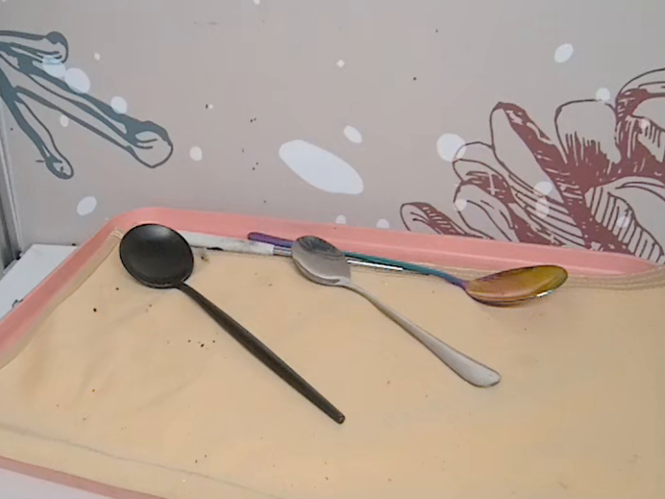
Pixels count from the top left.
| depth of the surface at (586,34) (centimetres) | 47.2 |
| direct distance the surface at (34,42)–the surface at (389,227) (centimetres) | 29.4 |
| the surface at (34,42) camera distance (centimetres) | 46.0 |
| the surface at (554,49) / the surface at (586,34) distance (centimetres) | 1.9 |
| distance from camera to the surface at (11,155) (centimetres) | 48.7 |
